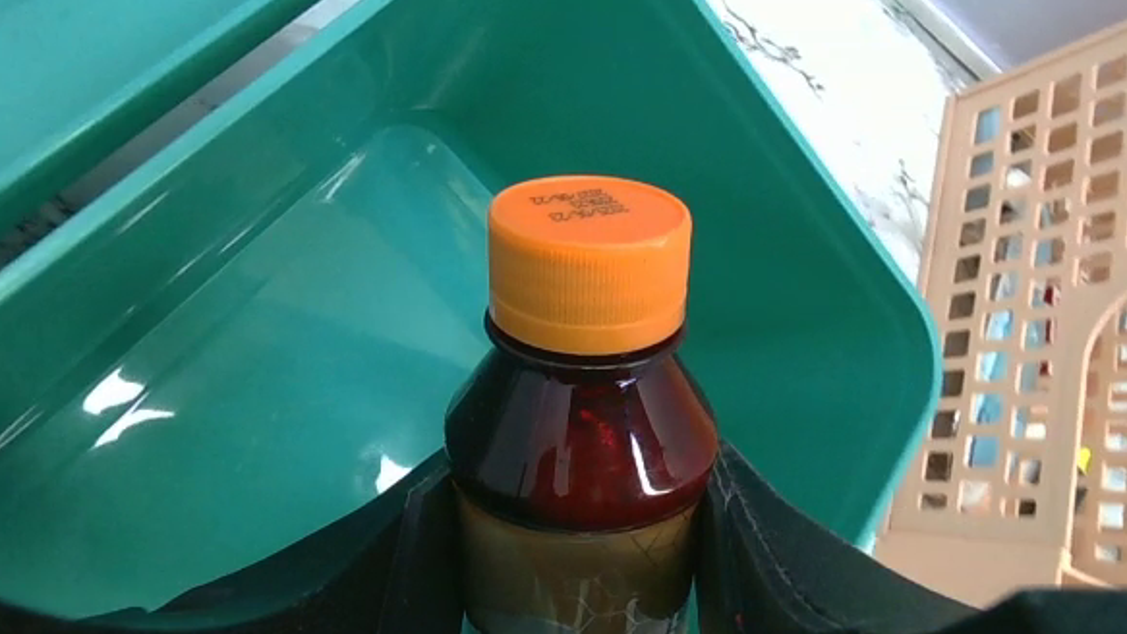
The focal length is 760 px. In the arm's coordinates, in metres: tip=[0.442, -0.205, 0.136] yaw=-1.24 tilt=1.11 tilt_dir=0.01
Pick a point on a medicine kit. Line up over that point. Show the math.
Medicine kit: pixel (807, 294)
Where the gripper would land: (403, 463)
Gap right in the image ~ 0.083 m
Gap up in the image ~ 0.047 m
Image right, in the arm's axes = (cos(yaw), sin(yaw)) = (cos(-1.24), sin(-1.24)) = (0.325, -0.946)
Image up, in the arm's axes = (-sin(yaw), cos(yaw)) = (0.946, 0.325)
Move = gap right * image right + gap up * image up = 0.083 * (0.325, -0.946) + 0.047 * (0.946, 0.325) = (0.071, -0.063) m
Target = tip + move = (0.442, -0.205) + (0.071, -0.063) = (0.513, -0.268) m
Distance to move = sqrt(0.071**2 + (-0.063)**2) = 0.095 m
Lined up already (within 0.02 m)? 0.095 >= 0.02, so no
